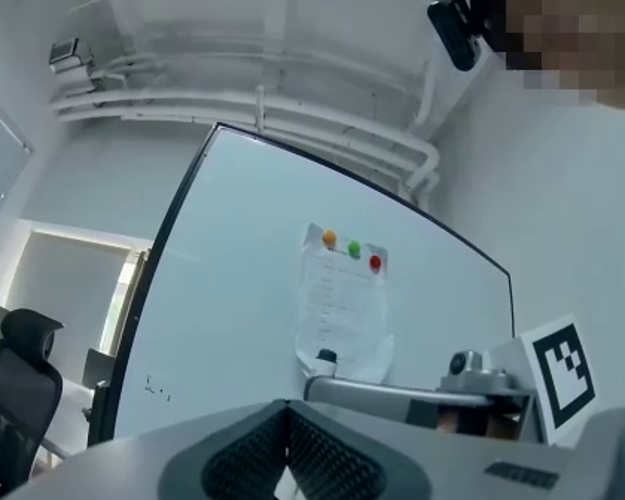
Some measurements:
- distance from camera to the point at (295, 280): 0.40 m
- farther object (the point at (435, 289) | the point at (375, 402)): the point at (435, 289)
- the point at (103, 310) vs the point at (156, 161) farther: the point at (156, 161)
- depth at the point at (290, 101): 1.40 m
- the point at (392, 307) → the point at (103, 310) length: 1.75 m
- the point at (392, 307) distance from lens: 0.47 m
- distance from the point at (156, 161) to the point at (290, 101): 1.09 m
